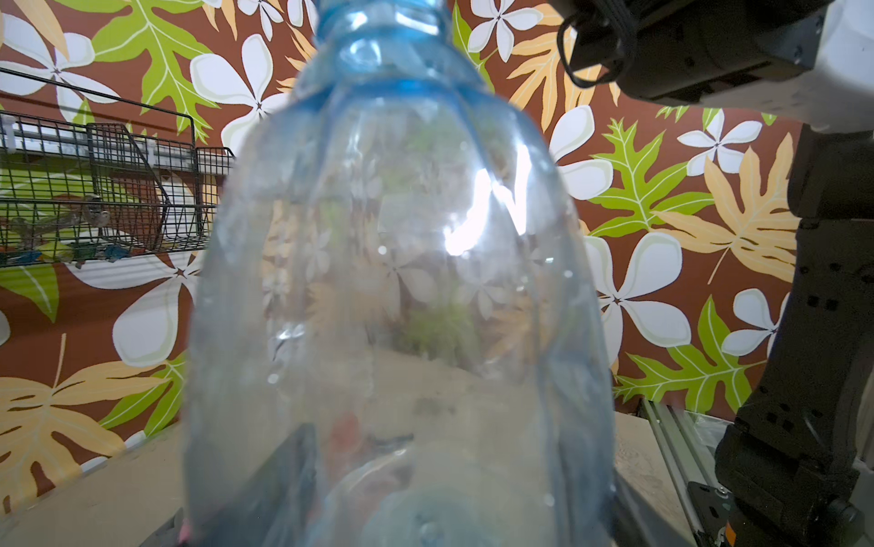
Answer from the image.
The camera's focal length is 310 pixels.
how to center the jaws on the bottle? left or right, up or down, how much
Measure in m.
0.008 meters to the left and 0.025 meters up.

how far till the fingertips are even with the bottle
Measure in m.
Approximately 0.012 meters.

